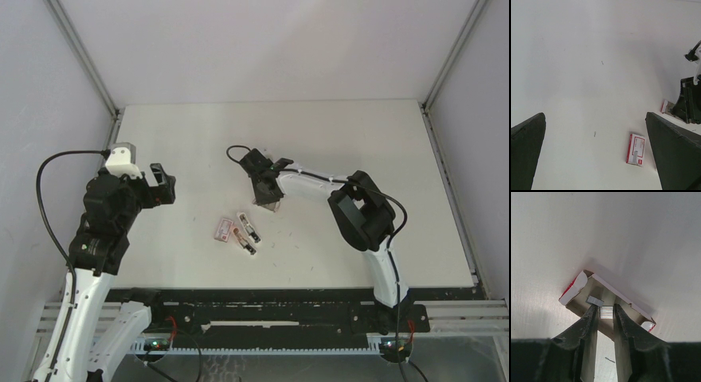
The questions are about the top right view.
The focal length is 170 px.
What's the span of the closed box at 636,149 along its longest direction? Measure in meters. 0.067 meters.
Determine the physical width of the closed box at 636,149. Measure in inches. 1.5 inches.
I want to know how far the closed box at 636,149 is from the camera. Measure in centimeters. 39.1 centimeters.
